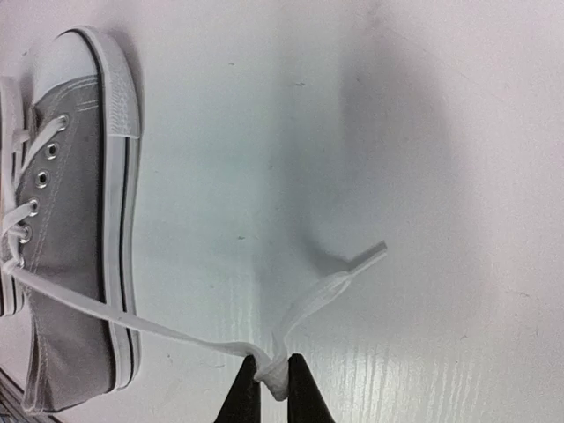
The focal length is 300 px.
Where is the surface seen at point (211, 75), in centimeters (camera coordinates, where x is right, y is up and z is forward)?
(-3.5, 7.4, 15.0)

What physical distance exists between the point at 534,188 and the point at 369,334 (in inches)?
3.87

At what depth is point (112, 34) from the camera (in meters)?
0.183

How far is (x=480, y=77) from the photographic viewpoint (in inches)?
4.13

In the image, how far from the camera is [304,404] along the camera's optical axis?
0.065m

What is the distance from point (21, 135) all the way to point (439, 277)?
23.4 centimetres

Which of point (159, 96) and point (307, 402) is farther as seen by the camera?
point (159, 96)

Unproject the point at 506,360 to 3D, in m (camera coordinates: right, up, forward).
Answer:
(0.106, -0.069, 0.100)

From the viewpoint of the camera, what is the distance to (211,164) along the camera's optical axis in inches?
5.89

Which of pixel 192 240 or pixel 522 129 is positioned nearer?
pixel 522 129

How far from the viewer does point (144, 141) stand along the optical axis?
166mm

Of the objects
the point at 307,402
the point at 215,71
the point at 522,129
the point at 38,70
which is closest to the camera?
the point at 307,402

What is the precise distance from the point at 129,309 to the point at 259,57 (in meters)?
0.163

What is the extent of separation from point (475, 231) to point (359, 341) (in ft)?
0.229

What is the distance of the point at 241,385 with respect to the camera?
7.3 cm

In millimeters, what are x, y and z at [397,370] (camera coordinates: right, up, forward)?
(56, -72, 119)

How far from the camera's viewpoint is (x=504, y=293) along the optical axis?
0.337 feet

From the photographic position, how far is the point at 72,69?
0.139m

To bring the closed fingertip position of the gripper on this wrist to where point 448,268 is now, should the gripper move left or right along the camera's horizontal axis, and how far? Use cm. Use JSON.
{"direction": "right", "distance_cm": 7.0}

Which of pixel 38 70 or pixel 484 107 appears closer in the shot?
pixel 484 107

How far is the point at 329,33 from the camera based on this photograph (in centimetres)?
12.8

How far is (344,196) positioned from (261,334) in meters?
0.077

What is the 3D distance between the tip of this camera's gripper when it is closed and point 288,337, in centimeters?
4.4

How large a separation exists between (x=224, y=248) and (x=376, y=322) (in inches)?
3.14

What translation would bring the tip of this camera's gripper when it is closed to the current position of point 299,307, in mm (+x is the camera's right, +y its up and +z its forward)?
(8, 8, 41)

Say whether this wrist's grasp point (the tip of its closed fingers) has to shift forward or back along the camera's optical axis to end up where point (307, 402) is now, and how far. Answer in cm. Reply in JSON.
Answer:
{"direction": "back", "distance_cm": 2.9}

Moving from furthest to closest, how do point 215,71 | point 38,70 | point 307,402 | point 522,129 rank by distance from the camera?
point 38,70 → point 215,71 → point 522,129 → point 307,402
